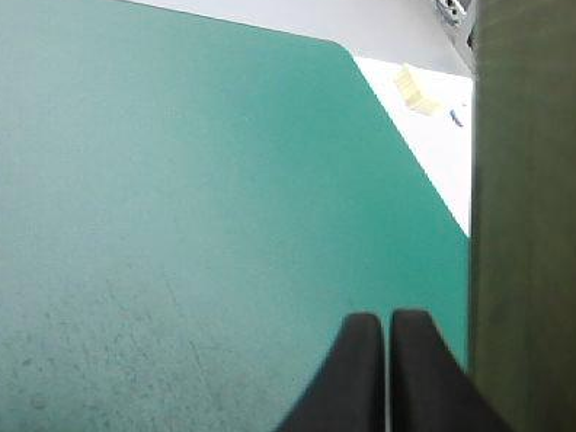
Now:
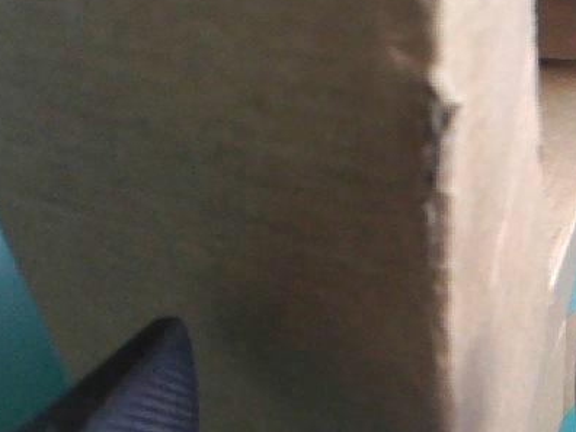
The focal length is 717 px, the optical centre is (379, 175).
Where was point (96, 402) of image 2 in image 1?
on the gripper
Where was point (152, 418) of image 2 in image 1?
on the gripper
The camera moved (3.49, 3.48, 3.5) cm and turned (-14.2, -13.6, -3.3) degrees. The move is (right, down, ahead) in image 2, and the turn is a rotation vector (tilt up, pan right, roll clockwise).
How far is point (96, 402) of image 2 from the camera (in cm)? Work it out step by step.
Match in image 1: it moves with the camera, so can't triangulate
Estimated depth ≈ 8.8 cm
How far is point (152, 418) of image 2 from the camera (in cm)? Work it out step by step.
Match in image 1: it moves with the camera, so can't triangulate
Estimated depth ≈ 9.8 cm
